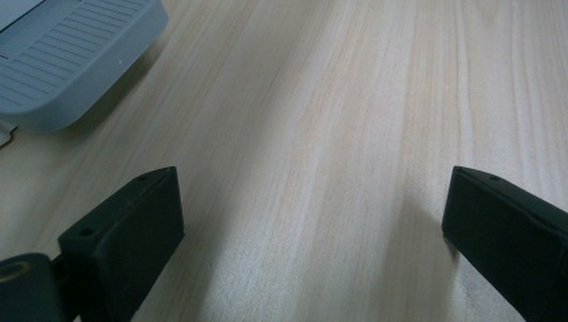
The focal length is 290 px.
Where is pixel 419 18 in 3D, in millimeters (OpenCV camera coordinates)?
(71, -75, 152)

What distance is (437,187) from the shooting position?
10.7cm

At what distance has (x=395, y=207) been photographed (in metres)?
0.103

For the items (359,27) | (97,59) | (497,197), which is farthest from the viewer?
(359,27)

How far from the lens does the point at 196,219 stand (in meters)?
0.100

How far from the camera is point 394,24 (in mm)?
149

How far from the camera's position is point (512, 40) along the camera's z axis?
0.144 meters

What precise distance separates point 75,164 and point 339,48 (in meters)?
0.123

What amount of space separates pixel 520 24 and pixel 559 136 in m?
0.069

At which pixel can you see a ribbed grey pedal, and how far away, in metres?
[64,57], 0.093 metres

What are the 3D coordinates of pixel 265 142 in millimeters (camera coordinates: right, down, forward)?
(-7, -7, 115)

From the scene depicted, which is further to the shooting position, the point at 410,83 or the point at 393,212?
the point at 410,83

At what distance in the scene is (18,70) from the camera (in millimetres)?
91

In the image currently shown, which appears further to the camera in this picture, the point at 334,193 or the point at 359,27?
the point at 359,27

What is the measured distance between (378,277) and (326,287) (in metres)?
0.017

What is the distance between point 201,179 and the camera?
10.7 cm

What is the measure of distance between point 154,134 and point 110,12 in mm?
45

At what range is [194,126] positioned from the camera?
0.118 m
